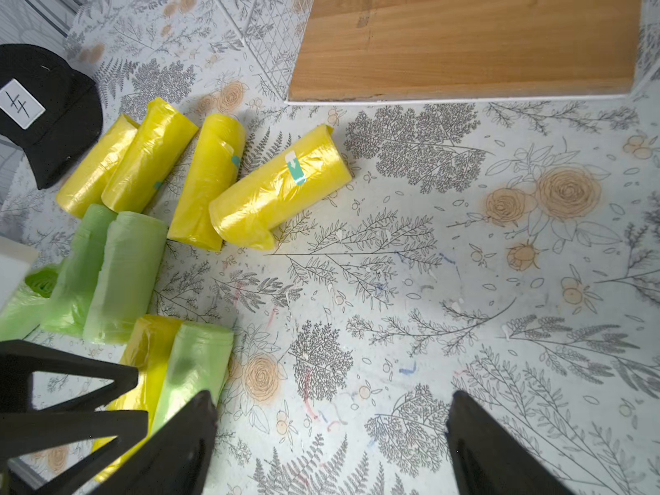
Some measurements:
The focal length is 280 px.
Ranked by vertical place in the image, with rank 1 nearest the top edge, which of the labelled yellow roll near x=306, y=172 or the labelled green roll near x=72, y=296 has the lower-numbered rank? the labelled yellow roll
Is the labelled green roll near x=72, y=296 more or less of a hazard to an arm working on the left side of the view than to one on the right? more
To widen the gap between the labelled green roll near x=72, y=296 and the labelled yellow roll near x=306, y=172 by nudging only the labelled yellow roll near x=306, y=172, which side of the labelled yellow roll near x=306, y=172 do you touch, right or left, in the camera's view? left
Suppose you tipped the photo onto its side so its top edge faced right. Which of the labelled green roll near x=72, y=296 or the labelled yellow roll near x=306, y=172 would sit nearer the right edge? the labelled yellow roll
